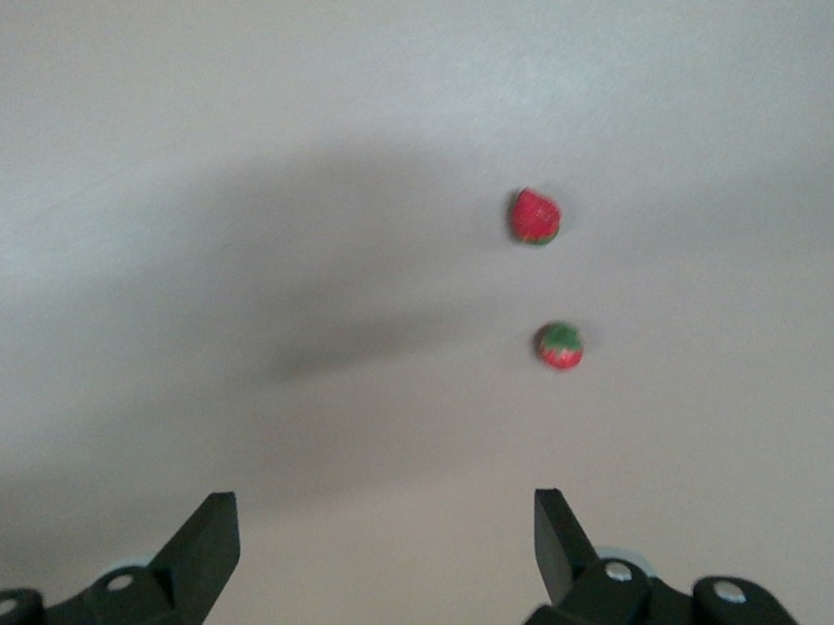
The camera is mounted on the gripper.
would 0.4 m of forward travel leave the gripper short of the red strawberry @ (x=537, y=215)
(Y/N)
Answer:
N
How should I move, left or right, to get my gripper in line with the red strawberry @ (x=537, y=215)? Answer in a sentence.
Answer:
Aligning the TCP with the red strawberry @ (x=537, y=215) requires a shift to the right.
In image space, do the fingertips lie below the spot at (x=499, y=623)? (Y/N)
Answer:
N.
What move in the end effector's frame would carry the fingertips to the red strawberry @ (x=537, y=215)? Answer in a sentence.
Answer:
Using the gripper's own axes, the move from the fingertips to the red strawberry @ (x=537, y=215) is 0.090 m to the right, 0.105 m up and 0.181 m forward.
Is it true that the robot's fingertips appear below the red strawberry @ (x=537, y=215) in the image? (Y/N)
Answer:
Y.
